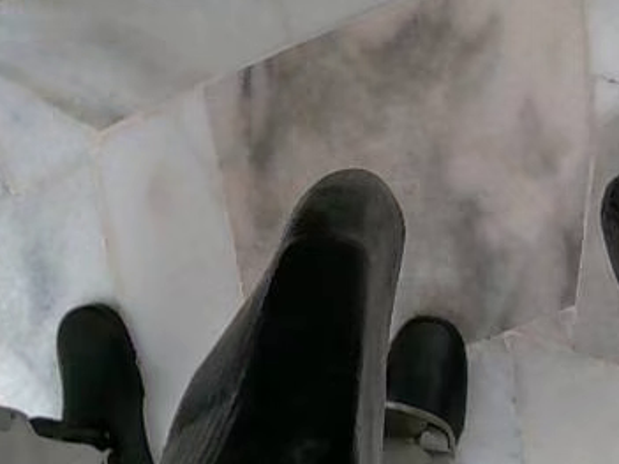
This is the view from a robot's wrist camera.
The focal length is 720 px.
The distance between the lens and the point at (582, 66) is 57.4 centimeters.
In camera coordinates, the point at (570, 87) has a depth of 57.6 centimeters.
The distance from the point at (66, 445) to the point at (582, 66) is 50.4 centimeters.
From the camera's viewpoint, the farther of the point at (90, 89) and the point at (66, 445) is the point at (90, 89).
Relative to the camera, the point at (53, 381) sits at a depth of 68.0 centimeters.
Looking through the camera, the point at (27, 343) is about 68.2 centimeters away.
